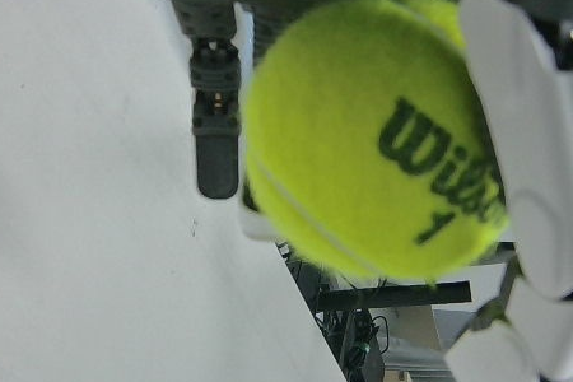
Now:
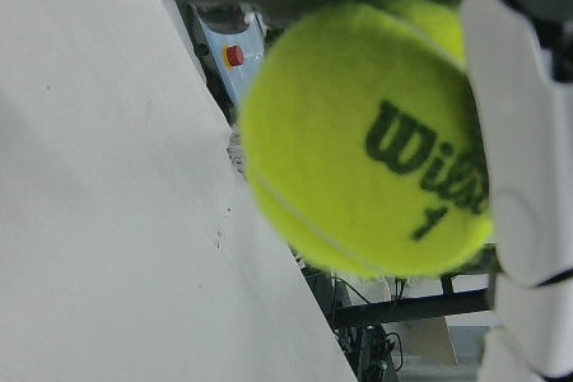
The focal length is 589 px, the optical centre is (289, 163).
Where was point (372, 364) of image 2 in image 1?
[355, 346]
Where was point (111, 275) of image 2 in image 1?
[80, 262]
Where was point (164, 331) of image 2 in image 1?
[133, 314]
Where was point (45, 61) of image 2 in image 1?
[20, 60]
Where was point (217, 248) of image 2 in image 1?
[192, 236]
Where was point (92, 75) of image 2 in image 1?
[68, 72]
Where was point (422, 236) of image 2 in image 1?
moved
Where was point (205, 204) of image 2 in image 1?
[182, 193]
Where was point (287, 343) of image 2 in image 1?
[262, 326]
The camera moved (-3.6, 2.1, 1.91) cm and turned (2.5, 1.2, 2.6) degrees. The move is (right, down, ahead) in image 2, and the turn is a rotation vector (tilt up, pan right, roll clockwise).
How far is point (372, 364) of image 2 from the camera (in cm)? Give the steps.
In image 1: (355, 346)
Lens distortion: small
Corrected for the turn = (355, 346) rotated by (-2.5, -1.2, -2.6) degrees = (352, 371)
Shift in x = 352 - 372 = -20 px
Pixels from centre = 352 - 289 = 63 px
Depth = (focal length * move right - pixels from centre * move ahead) / shift = (589 * (-3.6) - 63 * 1.91) / (-20) = (-2120.4 - 120.33) / (-20) = -2240.73 / (-20) = 112.0 cm
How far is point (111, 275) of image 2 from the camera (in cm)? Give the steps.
In image 1: (80, 262)
Lens distortion: small
Corrected for the turn = (80, 262) rotated by (-2.5, -1.2, -2.6) degrees = (69, 299)
Shift in x = 69 - 111 = -42 px
Pixels from centre = 69 - 289 = -220 px
Depth = (focal length * move right - pixels from centre * move ahead) / shift = (589 * (-3.6) - (-220) * 1.91) / (-42) = (-2120.4 - (-420.2)) / (-42) = -1700.2 / (-42) = 40.5 cm
